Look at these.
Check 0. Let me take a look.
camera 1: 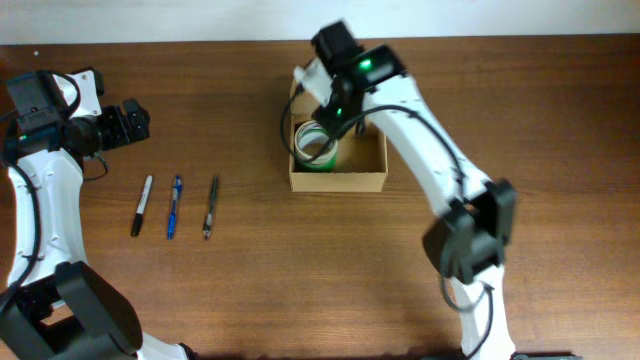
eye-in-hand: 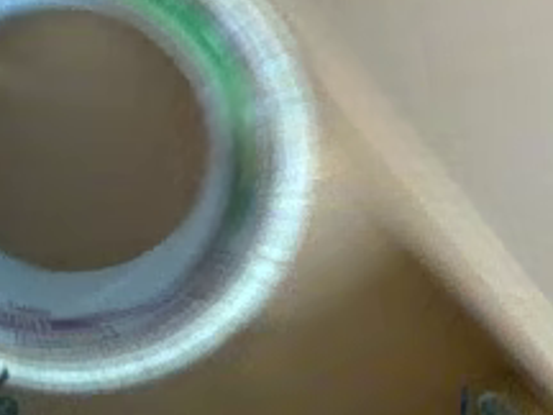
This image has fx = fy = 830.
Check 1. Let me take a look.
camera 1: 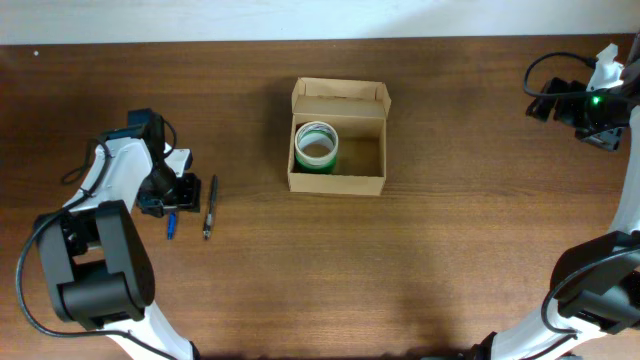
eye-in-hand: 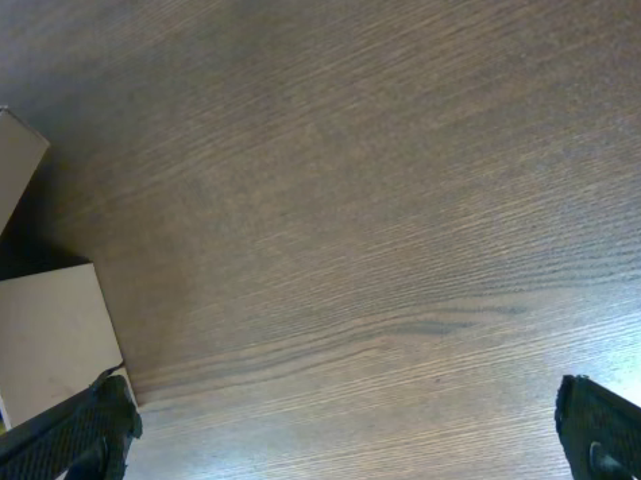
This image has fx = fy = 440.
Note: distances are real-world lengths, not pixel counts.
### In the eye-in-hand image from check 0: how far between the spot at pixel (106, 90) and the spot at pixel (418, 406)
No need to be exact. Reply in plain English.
Close to 14 cm.

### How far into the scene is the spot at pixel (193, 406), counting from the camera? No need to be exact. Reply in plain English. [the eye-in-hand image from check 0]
26 cm.

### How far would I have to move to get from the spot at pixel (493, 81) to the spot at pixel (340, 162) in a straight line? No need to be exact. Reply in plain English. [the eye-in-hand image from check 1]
Looks like 11 cm.

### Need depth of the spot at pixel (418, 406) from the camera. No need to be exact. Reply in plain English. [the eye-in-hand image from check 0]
Estimated at 27 cm.

